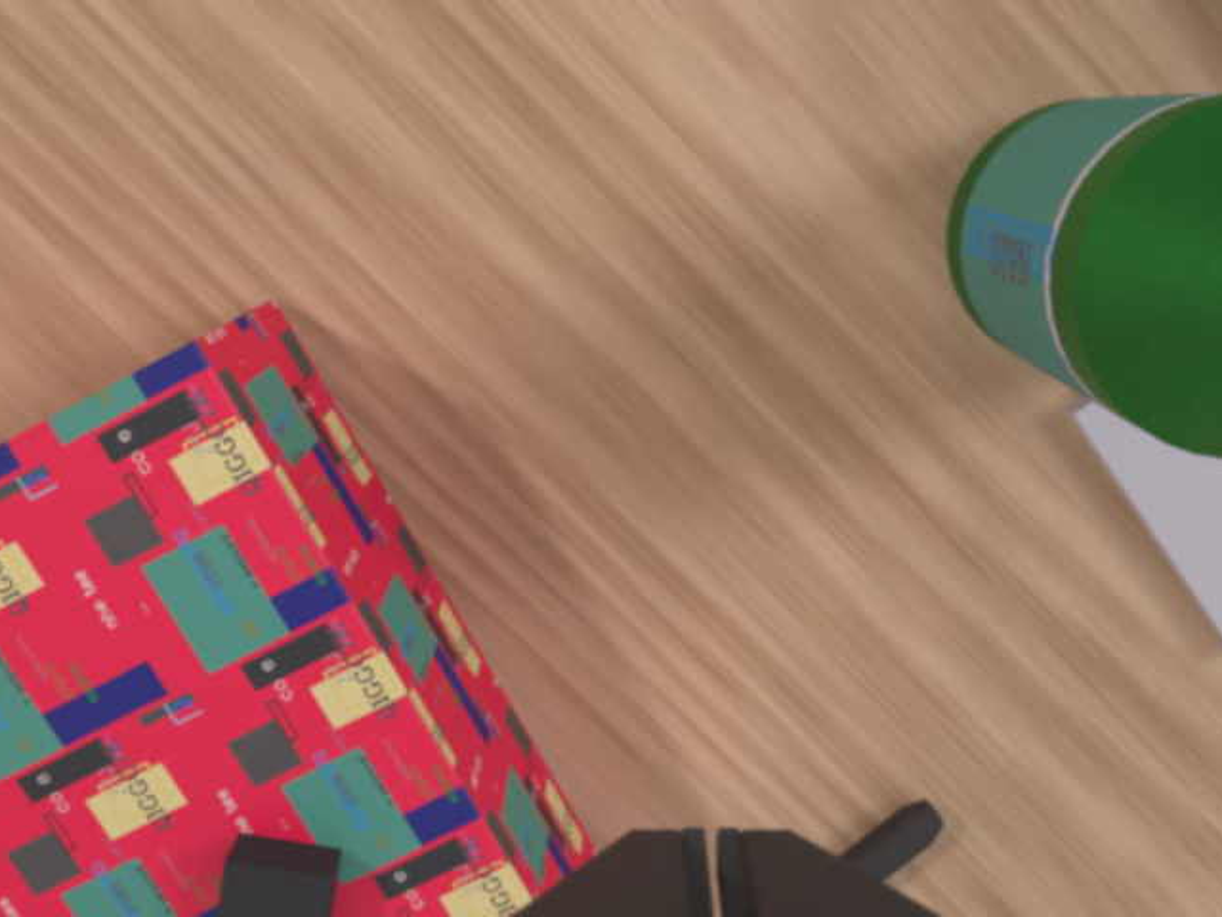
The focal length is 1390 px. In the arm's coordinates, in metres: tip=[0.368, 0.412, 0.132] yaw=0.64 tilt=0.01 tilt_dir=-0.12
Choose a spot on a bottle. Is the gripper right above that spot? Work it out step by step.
Bottle: pixel (1209, 264)
Where the gripper would land: (653, 409)
Gap right in the image ≈ 0.083 m
Gap up in the image ≈ 0.046 m
Image right, in the arm's axes = (cos(yaw), sin(yaw)) = (cos(0.64), sin(0.64)) = (0.802, 0.597)
Image up, in the arm's axes = (-sin(yaw), cos(yaw)) = (-0.597, 0.802)
Move = gap right · image right + gap up · image up = 0.083 · (0.802, 0.597) + 0.046 · (-0.597, 0.802) = (0.039, 0.086) m
Goal = tip + move = (0.368, 0.412) + (0.039, 0.086) = (0.407, 0.498) m
Distance to move = √(0.039² + 0.086²) = 0.094 m
Lined up (within 0.02 m)? 0.094 ≥ 0.02, so no
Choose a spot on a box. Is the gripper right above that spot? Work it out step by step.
Box: pixel (168, 669)
Where the gripper would land: (653, 409)
Gap right in the image ≈ -0.100 m
Gap up in the image ≈ -0.041 m
Image right, in the arm's axes = (cos(yaw), sin(yaw)) = (cos(0.64), sin(0.64)) = (0.802, 0.597)
Image up, in the arm's axes = (-sin(yaw), cos(yaw)) = (-0.597, 0.802)
Move = gap right · image right + gap up · image up = -0.100 · (0.802, 0.597) + (-0.041) · (-0.597, 0.802) = (-0.056, -0.093) m
Goal = tip + move = (0.368, 0.412) + (-0.056, -0.093) = (0.312, 0.319) m
Distance to move = √((-0.056)² + (-0.093)²) = 0.109 m
Lined up (within 0.02 m)? 0.109 ≥ 0.02, so no
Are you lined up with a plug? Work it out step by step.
Plug: pixel (896, 839)
Where the gripper would land: (653, 409)
Gap right in the image ≈ 0.063 m
Gap up in the image ≈ -0.110 m
Image right, in the arm's axes = (cos(yaw), sin(yaw)) = (cos(0.64), sin(0.64)) = (0.802, 0.597)
Image up, in the arm's axes = (-sin(yaw), cos(yaw)) = (-0.597, 0.802)
Move = gap right · image right + gap up · image up = 0.063 · (0.802, 0.597) + (-0.110) · (-0.597, 0.802) = (0.116, -0.051) m
Goal = tip + move = (0.368, 0.412) + (0.116, -0.051) = (0.484, 0.361) m
Distance to move = √(0.116² + (-0.051)²) = 0.127 m
Lined up (within 0.02 m)? 0.127 ≥ 0.02, so no
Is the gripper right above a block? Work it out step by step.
Block: pixel (277, 877)
Where the gripper would land: (653, 409)
Gap right in the image ≈ -0.078 m
Gap up in the image ≈ -0.081 m
Image right, in the arm's axes = (cos(yaw), sin(yaw)) = (cos(0.64), sin(0.64)) = (0.802, 0.597)
Image up, in the arm's axes = (-sin(yaw), cos(yaw)) = (-0.597, 0.802)
Move = gap right · image right + gap up · image up = -0.078 · (0.802, 0.597) + (-0.081) · (-0.597, 0.802) = (-0.014, -0.112) m
Goal = tip + move = (0.368, 0.412) + (-0.014, -0.112) = (0.354, 0.300) m
Distance to move = √((-0.014)² + (-0.112)²) = 0.113 m
Lined up (within 0.02 m)? 0.113 ≥ 0.02, so no
